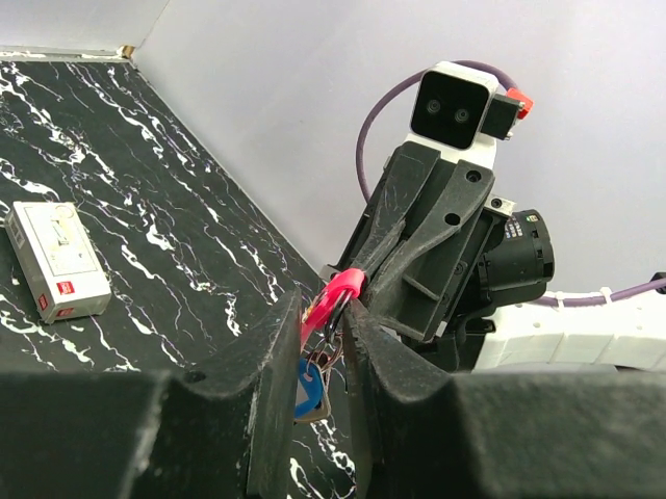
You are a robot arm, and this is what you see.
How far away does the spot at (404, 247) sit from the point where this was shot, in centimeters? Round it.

18 centimeters.

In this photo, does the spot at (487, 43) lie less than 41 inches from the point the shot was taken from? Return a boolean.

True

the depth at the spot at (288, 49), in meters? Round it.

0.67 meters.

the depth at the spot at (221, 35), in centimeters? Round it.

69 centimeters.

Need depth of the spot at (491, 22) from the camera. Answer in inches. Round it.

22 inches.

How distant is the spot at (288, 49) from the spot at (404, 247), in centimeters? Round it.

59 centimeters.

